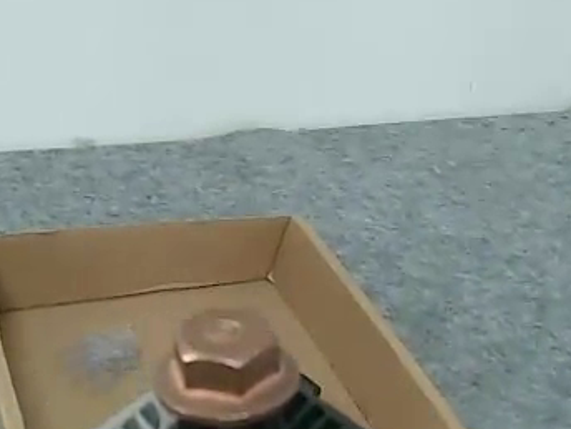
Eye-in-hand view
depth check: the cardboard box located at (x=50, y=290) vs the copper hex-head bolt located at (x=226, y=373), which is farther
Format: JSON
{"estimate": "cardboard box"}
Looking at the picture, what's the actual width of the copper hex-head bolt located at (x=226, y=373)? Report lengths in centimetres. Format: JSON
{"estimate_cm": 1.9}
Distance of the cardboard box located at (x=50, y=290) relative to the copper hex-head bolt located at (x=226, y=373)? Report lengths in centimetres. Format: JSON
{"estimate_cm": 23.9}
